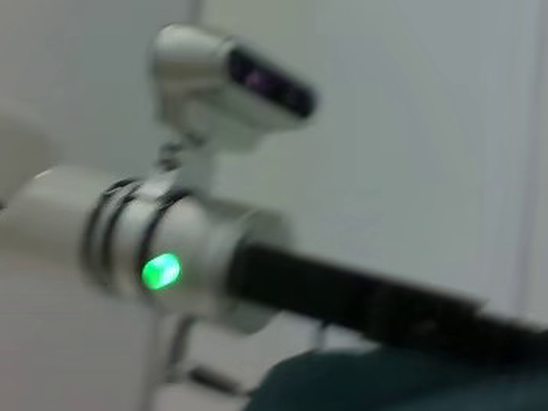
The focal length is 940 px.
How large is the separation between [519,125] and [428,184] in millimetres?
107

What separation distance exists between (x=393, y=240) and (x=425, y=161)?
7.7 cm

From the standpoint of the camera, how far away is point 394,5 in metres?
0.81

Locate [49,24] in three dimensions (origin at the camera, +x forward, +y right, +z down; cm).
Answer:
(105.5, -25.2, -20.3)

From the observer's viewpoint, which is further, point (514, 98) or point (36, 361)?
point (36, 361)

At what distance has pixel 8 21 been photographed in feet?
3.40

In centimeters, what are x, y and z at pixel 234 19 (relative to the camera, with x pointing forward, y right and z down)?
(107.3, -4.6, -21.4)

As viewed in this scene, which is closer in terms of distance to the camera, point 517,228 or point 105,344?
point 517,228

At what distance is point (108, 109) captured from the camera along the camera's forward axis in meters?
1.09

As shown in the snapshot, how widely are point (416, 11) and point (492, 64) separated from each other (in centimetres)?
10.9

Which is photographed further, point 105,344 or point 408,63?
point 105,344

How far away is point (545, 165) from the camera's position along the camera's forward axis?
25.67 inches

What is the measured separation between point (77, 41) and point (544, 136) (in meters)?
0.60

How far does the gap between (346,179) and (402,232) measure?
0.10 meters

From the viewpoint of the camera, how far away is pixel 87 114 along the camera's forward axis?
108.0cm

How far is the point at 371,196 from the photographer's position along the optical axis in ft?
2.70

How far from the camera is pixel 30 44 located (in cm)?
104.9

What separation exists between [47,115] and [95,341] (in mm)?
267

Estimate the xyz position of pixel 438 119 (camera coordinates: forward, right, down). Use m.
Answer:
(0.751, 0.132, -0.069)

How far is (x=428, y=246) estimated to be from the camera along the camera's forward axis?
2.475 feet

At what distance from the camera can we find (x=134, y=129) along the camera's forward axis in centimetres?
110.2
